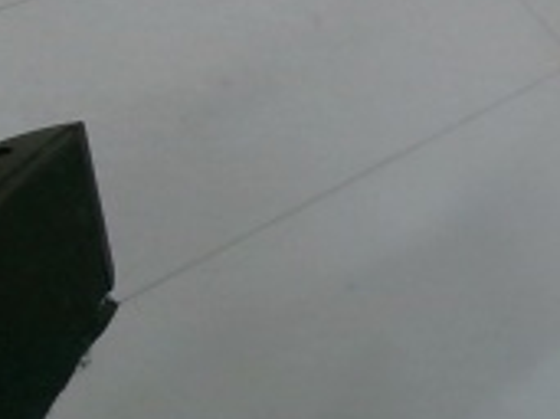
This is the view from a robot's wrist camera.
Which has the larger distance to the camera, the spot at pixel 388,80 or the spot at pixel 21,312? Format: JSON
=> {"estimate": "spot at pixel 388,80"}
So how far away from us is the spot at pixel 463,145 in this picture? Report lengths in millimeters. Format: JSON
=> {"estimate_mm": 189}
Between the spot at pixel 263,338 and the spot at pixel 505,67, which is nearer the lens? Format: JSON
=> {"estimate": "spot at pixel 263,338"}
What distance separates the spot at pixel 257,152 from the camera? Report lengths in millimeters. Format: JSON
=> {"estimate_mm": 189}
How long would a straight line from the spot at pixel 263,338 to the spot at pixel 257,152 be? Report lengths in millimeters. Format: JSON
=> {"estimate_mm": 50}
